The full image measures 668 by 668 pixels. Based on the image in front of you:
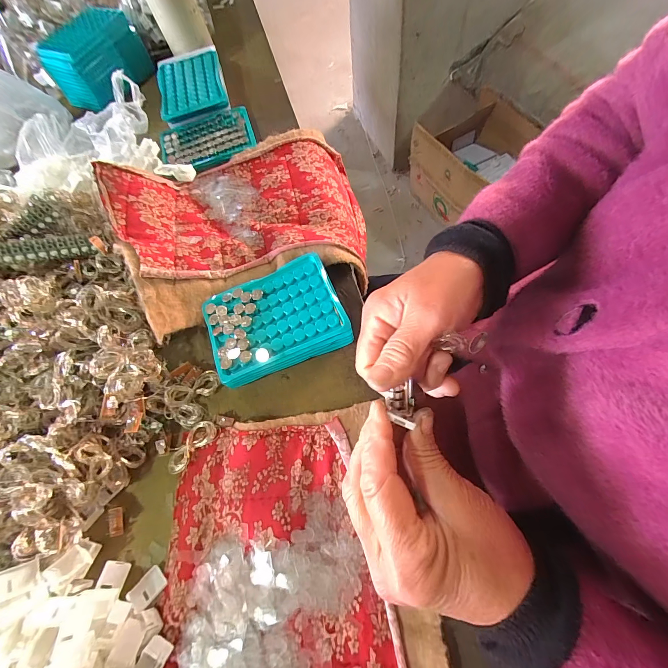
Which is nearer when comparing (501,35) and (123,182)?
(123,182)

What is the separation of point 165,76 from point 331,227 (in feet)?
1.237

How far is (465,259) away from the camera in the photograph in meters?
0.221

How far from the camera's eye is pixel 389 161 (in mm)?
1314

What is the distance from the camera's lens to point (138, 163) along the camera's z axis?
0.434m

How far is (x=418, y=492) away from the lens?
188 mm

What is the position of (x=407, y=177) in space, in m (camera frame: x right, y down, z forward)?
(0.293, -0.625, 1.301)

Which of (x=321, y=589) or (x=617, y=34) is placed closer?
(x=321, y=589)

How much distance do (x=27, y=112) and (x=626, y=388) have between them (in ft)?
2.434

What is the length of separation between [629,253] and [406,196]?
1140mm

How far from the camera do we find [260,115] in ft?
1.572

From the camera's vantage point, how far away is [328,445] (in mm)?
286

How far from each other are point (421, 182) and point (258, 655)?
4.013 feet

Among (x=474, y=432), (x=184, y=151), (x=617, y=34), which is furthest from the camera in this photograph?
(x=617, y=34)

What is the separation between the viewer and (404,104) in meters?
1.045

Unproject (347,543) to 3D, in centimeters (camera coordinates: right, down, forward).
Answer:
(1.1, 16.4, 25.6)

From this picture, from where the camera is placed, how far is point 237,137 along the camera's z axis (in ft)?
1.493

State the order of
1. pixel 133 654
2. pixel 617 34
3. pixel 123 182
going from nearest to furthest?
pixel 133 654, pixel 123 182, pixel 617 34

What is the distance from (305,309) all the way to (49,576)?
29.4 centimetres

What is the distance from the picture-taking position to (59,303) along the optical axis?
0.329 meters

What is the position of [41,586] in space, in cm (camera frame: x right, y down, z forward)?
(-22.1, 19.1, 24.6)

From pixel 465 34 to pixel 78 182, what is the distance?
44.32 inches

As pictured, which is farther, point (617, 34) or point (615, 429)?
point (617, 34)
